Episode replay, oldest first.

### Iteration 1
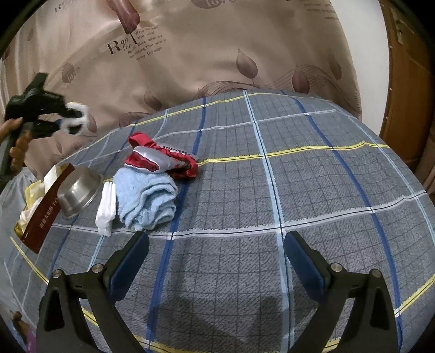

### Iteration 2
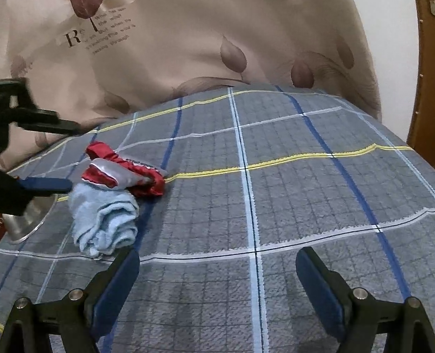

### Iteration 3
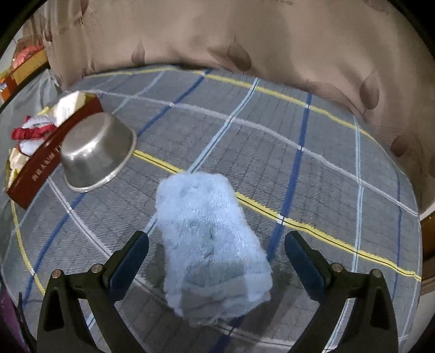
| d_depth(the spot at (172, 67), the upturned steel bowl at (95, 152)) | 17 centimetres |
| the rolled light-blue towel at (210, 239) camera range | 10 centimetres |
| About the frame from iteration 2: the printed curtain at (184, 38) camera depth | 38 centimetres |
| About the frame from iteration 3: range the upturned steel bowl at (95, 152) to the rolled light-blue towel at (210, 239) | 16 centimetres |
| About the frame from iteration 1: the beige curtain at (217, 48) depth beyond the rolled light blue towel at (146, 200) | 16 centimetres |
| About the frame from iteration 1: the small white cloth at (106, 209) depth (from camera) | 16 centimetres |
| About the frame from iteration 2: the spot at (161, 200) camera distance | 22 centimetres |
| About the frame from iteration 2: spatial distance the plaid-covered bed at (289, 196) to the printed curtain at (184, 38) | 38 centimetres |
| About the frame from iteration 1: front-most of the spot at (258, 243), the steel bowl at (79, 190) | the spot at (258, 243) |
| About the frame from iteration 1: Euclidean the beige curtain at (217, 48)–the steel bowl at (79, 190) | 44 centimetres |
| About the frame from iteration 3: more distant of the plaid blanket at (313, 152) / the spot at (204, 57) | the spot at (204, 57) |
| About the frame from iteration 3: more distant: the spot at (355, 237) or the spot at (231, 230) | the spot at (355, 237) |
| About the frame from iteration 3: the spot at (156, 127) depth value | 22 centimetres |
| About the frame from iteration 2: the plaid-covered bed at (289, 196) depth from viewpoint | 19 centimetres |
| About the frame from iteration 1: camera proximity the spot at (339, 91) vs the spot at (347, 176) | the spot at (347, 176) |
